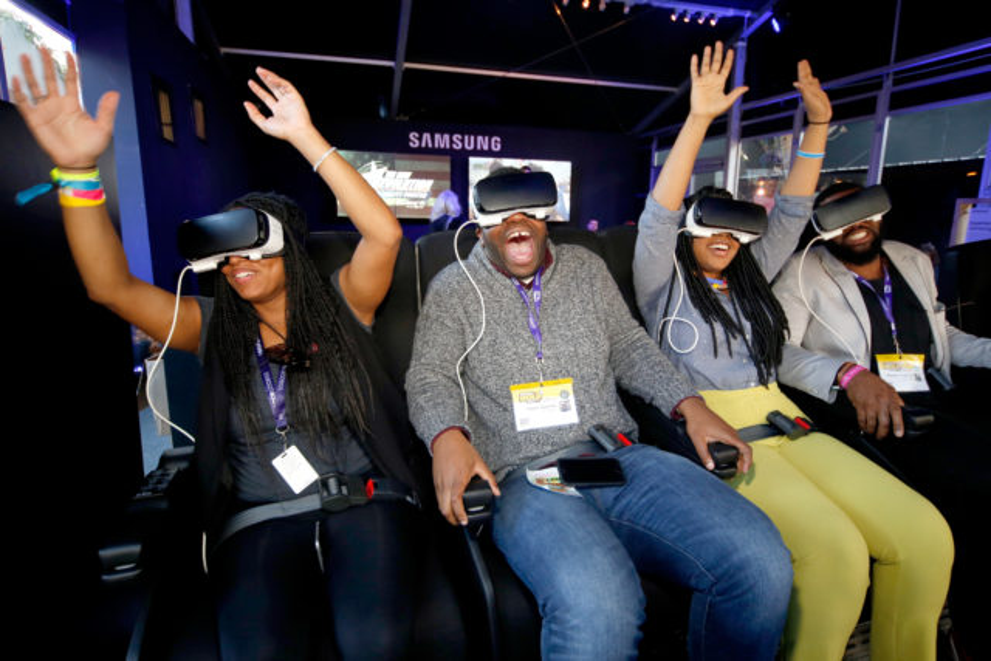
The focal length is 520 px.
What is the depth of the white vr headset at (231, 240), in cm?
131.4
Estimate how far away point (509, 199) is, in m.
1.486
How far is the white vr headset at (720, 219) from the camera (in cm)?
173.2
